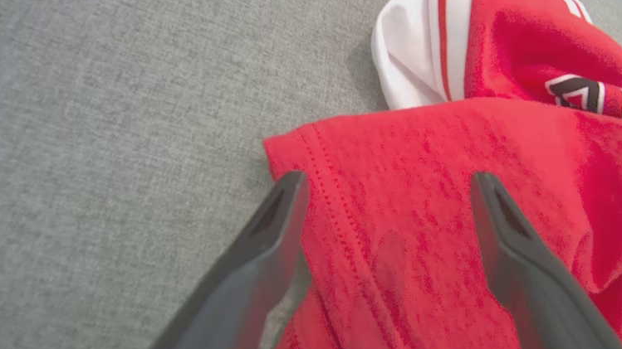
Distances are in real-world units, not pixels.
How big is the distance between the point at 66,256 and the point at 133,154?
1.41 inches

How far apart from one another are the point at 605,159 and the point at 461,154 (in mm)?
52

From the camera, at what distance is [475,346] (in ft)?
0.392

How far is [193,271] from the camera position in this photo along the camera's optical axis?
0.453ft

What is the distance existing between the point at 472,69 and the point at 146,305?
0.141 meters

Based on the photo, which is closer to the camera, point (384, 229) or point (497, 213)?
point (497, 213)

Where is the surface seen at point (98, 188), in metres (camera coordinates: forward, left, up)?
(0.137, 0.065, -0.004)

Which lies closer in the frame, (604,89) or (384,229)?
(384,229)

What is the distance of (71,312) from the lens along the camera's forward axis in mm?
127

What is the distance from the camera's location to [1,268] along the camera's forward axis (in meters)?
0.125

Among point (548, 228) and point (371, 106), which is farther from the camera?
point (371, 106)

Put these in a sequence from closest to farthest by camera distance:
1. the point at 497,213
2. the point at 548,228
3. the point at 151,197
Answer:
the point at 497,213 → the point at 548,228 → the point at 151,197

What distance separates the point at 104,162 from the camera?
14.0 centimetres

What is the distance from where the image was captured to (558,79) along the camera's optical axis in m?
0.164

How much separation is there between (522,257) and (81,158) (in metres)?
0.131

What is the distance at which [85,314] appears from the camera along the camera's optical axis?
0.127m

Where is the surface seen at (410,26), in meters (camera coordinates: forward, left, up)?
(0.160, -0.041, 0.061)

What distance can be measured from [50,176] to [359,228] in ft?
0.313

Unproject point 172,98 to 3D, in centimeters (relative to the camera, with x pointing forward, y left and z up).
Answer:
(15.3, 4.9, 2.8)

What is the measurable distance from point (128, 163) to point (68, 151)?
1.7cm

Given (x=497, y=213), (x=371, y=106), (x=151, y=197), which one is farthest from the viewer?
(x=371, y=106)

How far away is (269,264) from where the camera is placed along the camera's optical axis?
82mm

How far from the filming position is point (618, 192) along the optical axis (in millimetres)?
122
